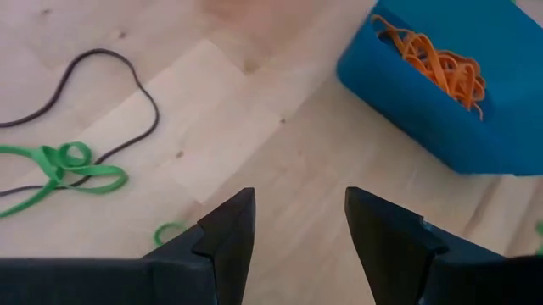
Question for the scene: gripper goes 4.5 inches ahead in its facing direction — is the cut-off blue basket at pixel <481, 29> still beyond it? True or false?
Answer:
True
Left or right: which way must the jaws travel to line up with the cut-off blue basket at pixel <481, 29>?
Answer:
The side of the gripper that the cut-off blue basket at pixel <481, 29> is on is the right.
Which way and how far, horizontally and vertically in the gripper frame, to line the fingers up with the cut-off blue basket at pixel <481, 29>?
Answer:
The alignment correction needed for the cut-off blue basket at pixel <481, 29> in the tool frame is 7.2 inches to the right and 3.1 inches up.
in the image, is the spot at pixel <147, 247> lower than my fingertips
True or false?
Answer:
True.
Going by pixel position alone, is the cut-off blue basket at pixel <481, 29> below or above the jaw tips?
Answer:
In the 2D image, the cut-off blue basket at pixel <481, 29> is above the jaw tips.
